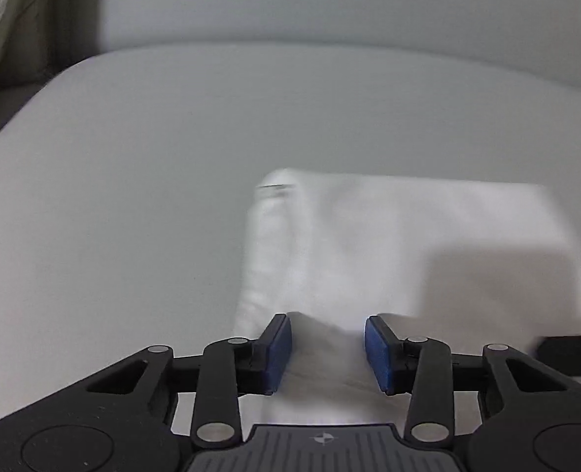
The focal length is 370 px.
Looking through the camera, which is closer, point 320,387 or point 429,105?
point 320,387

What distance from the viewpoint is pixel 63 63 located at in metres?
0.493

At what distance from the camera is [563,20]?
32.2 cm

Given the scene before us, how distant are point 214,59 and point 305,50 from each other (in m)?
0.111

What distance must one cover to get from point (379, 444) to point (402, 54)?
44.6 cm

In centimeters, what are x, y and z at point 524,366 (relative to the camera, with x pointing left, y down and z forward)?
(-6.0, 3.4, 7.6)

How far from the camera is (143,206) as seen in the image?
25.5cm

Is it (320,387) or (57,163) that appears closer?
(320,387)

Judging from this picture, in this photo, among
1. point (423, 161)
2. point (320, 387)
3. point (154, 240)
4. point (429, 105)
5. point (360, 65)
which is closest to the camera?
point (320, 387)

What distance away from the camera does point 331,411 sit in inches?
5.87

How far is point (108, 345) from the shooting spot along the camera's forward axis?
18.4 centimetres

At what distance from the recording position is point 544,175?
26.4 centimetres

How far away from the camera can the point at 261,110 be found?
1.055ft

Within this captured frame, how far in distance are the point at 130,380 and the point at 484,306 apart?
0.613 feet

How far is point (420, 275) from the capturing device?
8.12 inches

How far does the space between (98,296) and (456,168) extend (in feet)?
0.906

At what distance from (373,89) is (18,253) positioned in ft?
1.161

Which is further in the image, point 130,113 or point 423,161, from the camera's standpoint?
point 130,113

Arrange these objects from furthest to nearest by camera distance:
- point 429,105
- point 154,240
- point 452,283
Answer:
1. point 429,105
2. point 154,240
3. point 452,283

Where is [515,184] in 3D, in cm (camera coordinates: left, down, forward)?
(-18.2, -4.3, 25.7)

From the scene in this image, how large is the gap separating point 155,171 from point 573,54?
20.70 inches

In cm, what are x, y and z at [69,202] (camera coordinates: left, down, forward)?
(18.3, -2.7, 26.3)

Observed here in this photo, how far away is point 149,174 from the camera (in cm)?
27.7
